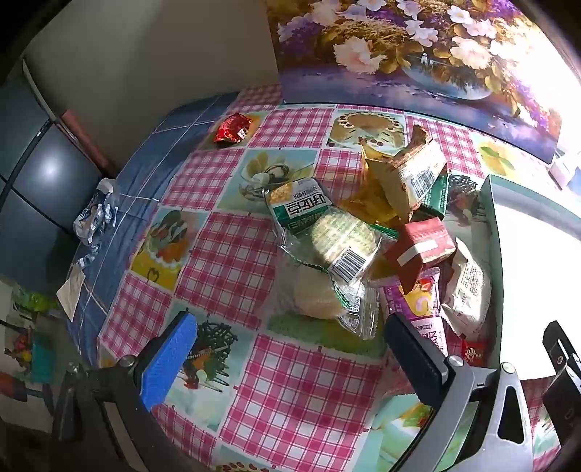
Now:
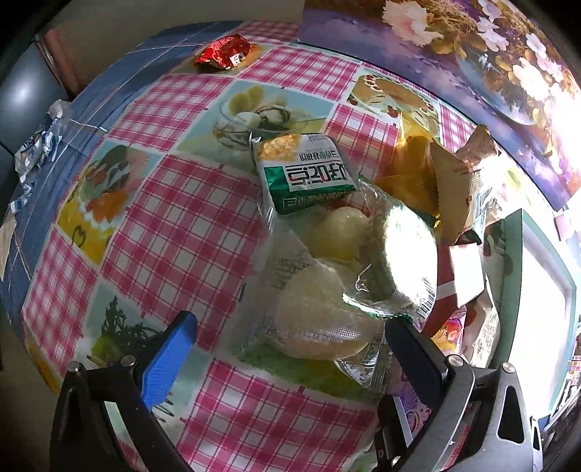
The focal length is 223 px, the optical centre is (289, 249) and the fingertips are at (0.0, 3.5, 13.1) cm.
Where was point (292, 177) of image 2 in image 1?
[290, 210]
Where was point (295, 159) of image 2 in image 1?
[291, 199]
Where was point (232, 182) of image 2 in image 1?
[258, 222]
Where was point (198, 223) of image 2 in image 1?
[240, 251]
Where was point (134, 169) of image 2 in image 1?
[189, 224]
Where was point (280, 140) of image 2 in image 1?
[280, 189]
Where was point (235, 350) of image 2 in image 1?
[271, 326]
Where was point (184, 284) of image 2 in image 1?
[235, 290]
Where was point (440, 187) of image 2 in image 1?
[383, 187]
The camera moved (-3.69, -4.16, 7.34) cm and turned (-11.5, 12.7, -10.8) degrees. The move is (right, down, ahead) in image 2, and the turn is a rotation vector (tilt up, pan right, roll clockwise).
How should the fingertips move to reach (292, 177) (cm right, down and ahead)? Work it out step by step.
Match in image 1: (290, 210)
Lens distortion: small
Without the rotation = (290, 210) rotated by (11.5, -12.7, 10.8) degrees = (251, 156)
Parallax in x = 251 − 292 = -41 px
Pixels from centre = 251 − 289 = -38 px
Depth = (focal length × move right − pixels from centre × move ahead) ÷ parallax = (223 × (-3.69) − (-38) × 7.34) ÷ (-41) = (-822.87 − (-278.92)) ÷ (-41) = -543.95 ÷ (-41) = 13.3 cm
Right of the camera = (x − centre x) × depth ÷ focal length = (292 − 289) × 13.3 ÷ 223 = 0.2 cm
Down from the camera = (y − centre y) × depth ÷ focal length = (177 − 249) × 13.3 ÷ 223 = -4.3 cm
From the fingertips = (right, down, depth) − fingertips = (0.2, -4.3, 13.3) − (0.0, 3.5, 13.1) = (0.2, -7.8, 0.2) cm
Between the fingers? no
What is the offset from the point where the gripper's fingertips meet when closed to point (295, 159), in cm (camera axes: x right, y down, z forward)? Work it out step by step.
Match in image 1: (291, 199)
Lens distortion: small
Without the rotation = (291, 199) rotated by (11.5, -12.7, 10.8) degrees = (254, 144)
Parallax in x = 254 − 295 = -41 px
Pixels from centre = 254 − 289 = -35 px
Depth = (focal length × move right − pixels from centre × move ahead) ÷ parallax = (223 × (-3.69) − (-35) × 7.34) ÷ (-41) = (-822.87 − (-256.9)) ÷ (-41) = -565.97 ÷ (-41) = 13.8 cm
Right of the camera ≈ 0.4 cm
Down from the camera ≈ -5.9 cm
From the fingertips = (right, down, depth) − fingertips = (0.4, -5.9, 13.8) − (0.0, 3.5, 13.1) = (0.4, -9.4, 0.7) cm
Between the fingers? no
